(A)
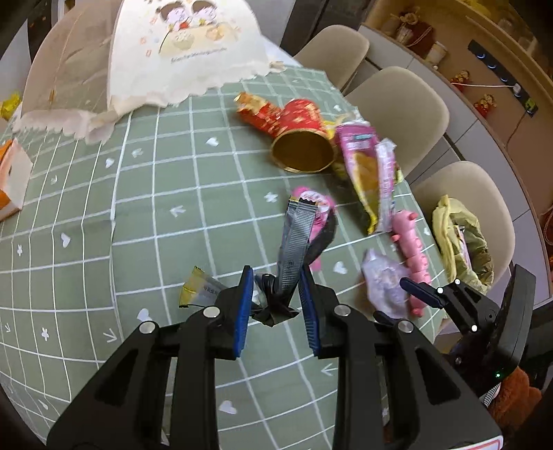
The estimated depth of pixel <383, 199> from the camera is 0.226 metres.
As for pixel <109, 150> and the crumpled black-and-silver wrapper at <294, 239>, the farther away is pixel <109, 150>.
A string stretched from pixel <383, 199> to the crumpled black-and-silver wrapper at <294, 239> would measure 0.165 metres.
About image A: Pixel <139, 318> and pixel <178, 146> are 0.197 metres apart.
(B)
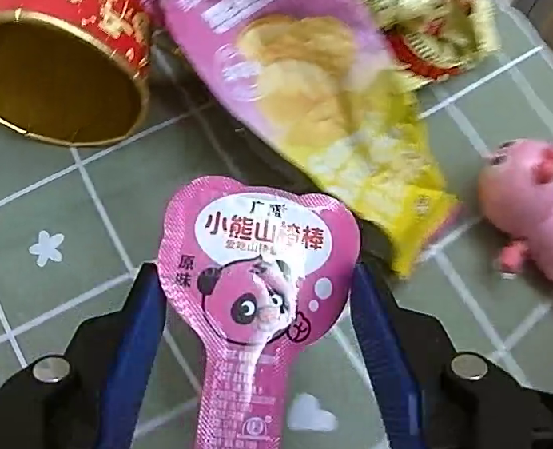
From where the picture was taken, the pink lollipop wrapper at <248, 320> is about 0.113 metres away.
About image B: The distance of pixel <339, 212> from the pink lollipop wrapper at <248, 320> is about 0.036 metres.
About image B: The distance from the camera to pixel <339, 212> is 0.126 metres.
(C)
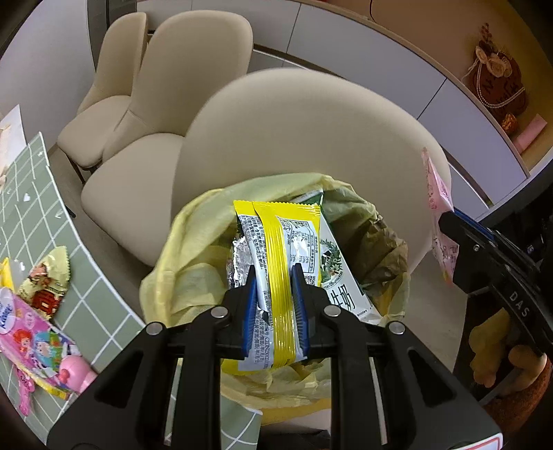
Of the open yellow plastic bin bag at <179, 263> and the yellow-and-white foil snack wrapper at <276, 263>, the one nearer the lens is the yellow-and-white foil snack wrapper.
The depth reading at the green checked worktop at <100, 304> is 0.135 metres.
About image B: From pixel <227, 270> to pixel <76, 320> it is 0.072 metres.
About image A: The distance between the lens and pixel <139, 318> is 0.144 metres.
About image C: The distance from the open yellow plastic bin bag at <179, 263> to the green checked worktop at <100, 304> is 0.101 metres.
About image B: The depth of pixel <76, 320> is 0.155 metres.
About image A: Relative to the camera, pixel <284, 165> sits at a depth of 0.252 metres.
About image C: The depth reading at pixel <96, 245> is 0.803 metres.
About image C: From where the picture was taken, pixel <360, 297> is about 0.181 metres away.
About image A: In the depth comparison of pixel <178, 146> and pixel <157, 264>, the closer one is pixel <157, 264>.
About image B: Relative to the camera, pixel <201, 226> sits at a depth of 0.118 metres.
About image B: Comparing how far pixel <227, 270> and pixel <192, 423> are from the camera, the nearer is pixel <227, 270>.
